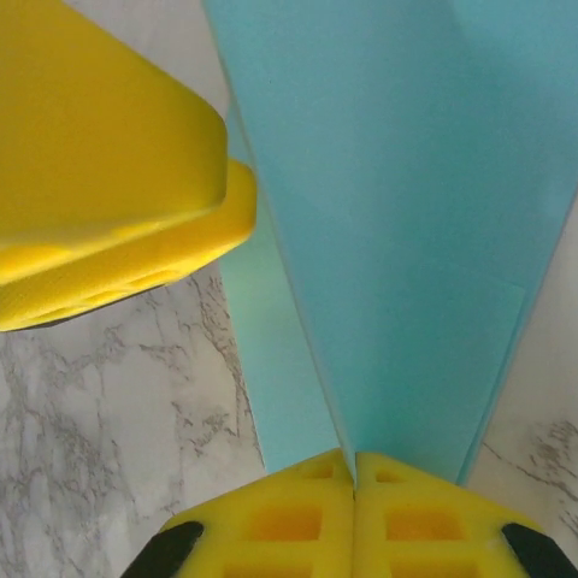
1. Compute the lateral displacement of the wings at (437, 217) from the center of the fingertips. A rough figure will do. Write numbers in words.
Sixteen millimetres right
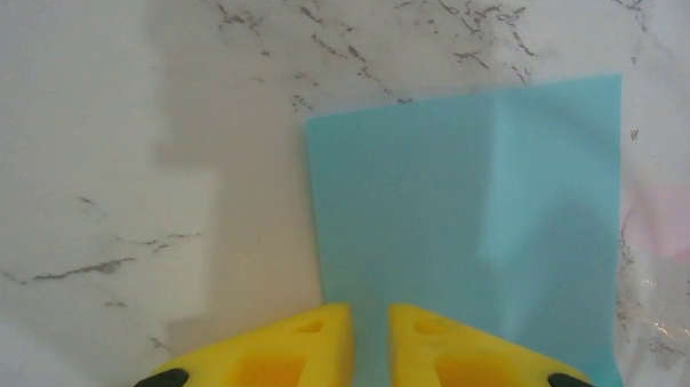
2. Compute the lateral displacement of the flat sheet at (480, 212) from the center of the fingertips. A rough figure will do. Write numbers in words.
Twenty-six millimetres right
